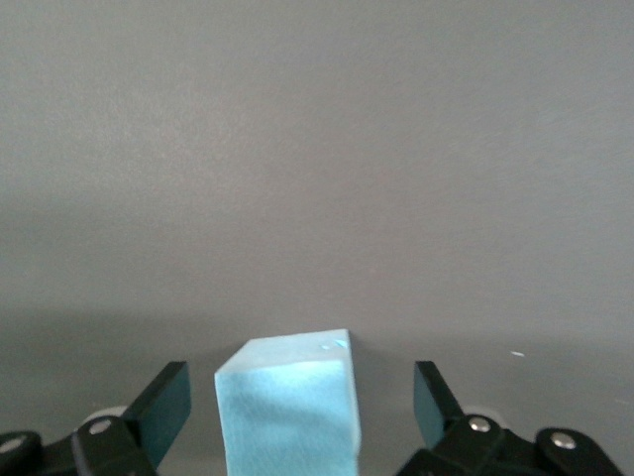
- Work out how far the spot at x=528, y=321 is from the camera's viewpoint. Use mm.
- Approximately 221 mm.
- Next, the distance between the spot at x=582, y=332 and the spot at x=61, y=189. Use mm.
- Approximately 320 mm.
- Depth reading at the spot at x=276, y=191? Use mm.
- Approximately 226 mm.
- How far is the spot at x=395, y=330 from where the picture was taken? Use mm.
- Approximately 224 mm.
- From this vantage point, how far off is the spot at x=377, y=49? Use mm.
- Approximately 223 mm.
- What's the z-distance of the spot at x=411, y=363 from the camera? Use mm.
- Approximately 223 mm.
